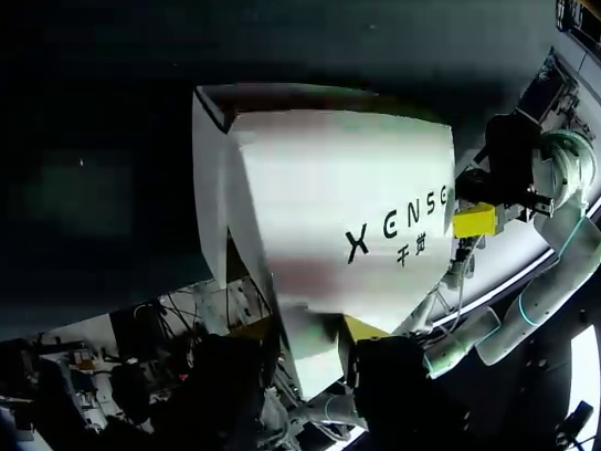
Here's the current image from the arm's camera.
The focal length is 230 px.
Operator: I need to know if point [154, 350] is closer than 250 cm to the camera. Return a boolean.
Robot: true
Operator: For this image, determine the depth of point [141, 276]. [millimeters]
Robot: 174 mm
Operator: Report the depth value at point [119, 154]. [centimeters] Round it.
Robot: 9 cm
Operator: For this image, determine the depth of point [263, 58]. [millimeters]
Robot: 93 mm
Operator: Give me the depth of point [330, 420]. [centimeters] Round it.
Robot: 64 cm
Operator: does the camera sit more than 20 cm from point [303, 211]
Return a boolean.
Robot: false
